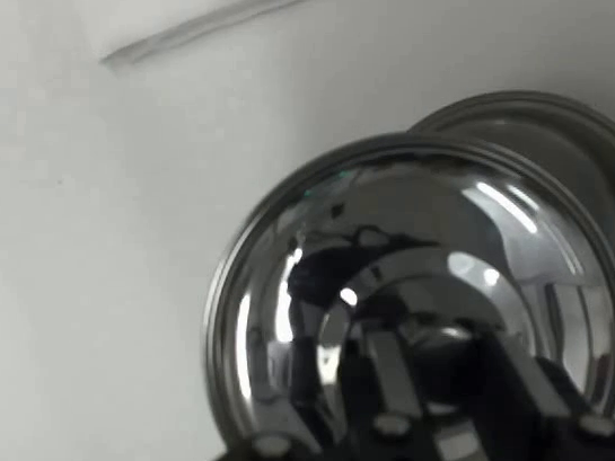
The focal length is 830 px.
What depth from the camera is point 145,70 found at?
29.6cm

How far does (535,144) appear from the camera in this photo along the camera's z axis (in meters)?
0.259

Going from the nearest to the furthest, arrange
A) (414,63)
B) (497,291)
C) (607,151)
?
(497,291) → (607,151) → (414,63)

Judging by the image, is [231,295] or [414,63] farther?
[414,63]

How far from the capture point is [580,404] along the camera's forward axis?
13.9cm

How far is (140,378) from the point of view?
0.310m

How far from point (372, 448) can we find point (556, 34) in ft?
0.657

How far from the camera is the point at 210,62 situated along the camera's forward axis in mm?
293

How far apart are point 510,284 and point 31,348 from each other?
201mm

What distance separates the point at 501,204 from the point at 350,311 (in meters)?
0.043

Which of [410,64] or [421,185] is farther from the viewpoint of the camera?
[410,64]

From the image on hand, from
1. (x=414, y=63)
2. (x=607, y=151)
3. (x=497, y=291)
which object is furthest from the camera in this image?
(x=414, y=63)

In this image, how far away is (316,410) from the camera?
0.588 ft

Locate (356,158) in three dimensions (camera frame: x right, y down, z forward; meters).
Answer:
(0.011, -0.016, 0.192)

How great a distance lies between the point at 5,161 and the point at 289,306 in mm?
166

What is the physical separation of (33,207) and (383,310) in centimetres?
17.7

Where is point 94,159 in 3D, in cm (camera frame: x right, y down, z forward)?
(-7.7, -2.6, 30.2)

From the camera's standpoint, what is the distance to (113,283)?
30.7 cm

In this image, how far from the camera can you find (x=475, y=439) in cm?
17.0

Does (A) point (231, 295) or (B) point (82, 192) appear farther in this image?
(B) point (82, 192)

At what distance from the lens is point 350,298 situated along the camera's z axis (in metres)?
0.181

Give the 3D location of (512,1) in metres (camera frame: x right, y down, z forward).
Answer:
(0.067, -0.075, 0.281)

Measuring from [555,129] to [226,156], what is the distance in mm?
112
